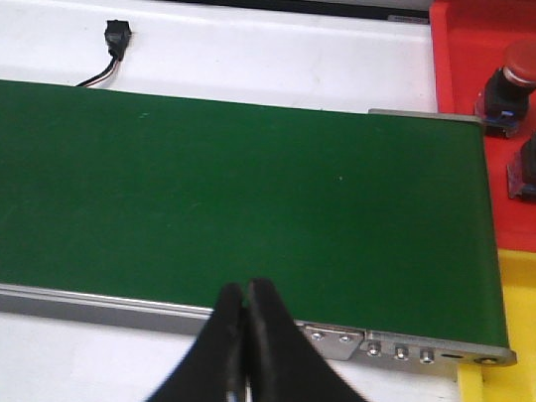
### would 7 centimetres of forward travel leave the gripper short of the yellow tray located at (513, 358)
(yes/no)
Yes.

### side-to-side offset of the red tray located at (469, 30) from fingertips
21.0 centimetres right.

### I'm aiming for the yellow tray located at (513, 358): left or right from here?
Right.

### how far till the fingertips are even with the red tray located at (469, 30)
~37.5 centimetres.

